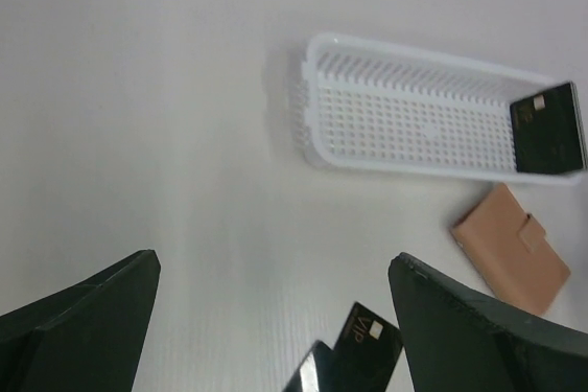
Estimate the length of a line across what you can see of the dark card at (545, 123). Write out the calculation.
Real size ≈ 8.2 cm
Edges: (540, 91), (553, 175)
Size in pixels = sqrt((553 - 540)^2 + (175 - 91)^2) = 85 px
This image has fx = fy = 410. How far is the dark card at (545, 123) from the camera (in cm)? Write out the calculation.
Depth = focal length * real size / size in pixels = 410 * 8.2 / 85 = 39.6 cm
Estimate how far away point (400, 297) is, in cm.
13.6
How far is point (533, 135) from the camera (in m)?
0.384
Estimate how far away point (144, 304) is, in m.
0.136
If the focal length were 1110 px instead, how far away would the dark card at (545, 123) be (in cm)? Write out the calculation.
Depth = focal length * real size / size in pixels = 1110 * 8.2 / 85 = 107.1 cm
